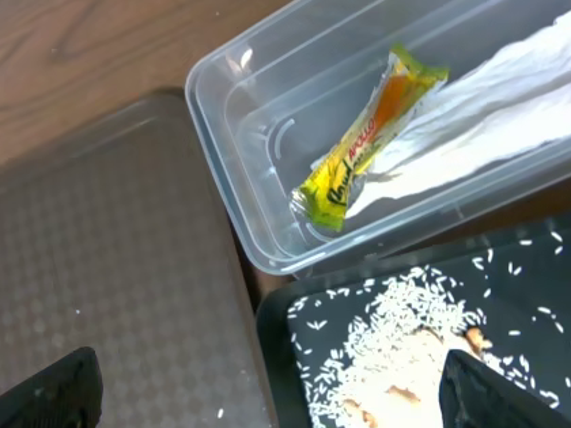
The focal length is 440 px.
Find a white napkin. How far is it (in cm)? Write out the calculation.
Pixel: (558, 80)
Opposite edges: (466, 75), (504, 158)
Size in pixels = √((504 − 466)² + (158 − 75)²) = 91 px
Real size ≈ 5.7 cm
Distance from the camera = focal length × real size / size in pixels = 440 × 5.7 / 91 = 27.6 cm
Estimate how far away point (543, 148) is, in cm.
26.9
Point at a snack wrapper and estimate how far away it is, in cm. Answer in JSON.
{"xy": [409, 79], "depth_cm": 28.9}
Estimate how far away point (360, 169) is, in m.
0.270
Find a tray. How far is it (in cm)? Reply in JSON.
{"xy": [89, 261], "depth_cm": 37.6}
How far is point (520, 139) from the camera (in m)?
0.269
